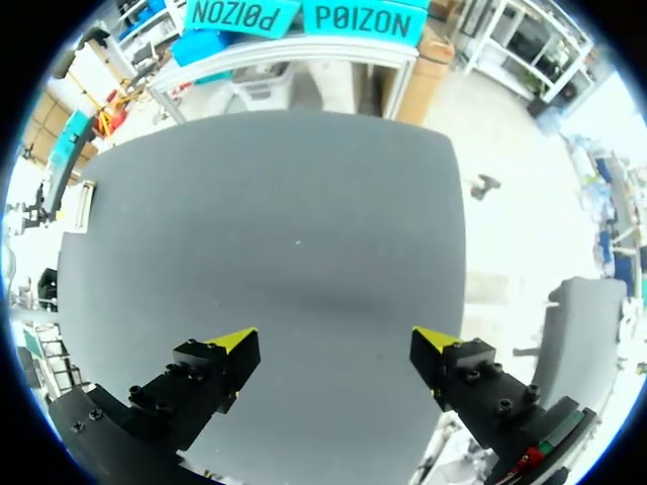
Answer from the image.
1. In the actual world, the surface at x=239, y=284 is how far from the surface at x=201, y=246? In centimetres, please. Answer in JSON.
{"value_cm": 8.4}
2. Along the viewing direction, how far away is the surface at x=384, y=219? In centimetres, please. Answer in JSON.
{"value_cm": 27.6}
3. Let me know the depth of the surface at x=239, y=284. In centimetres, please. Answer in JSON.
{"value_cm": 25.7}
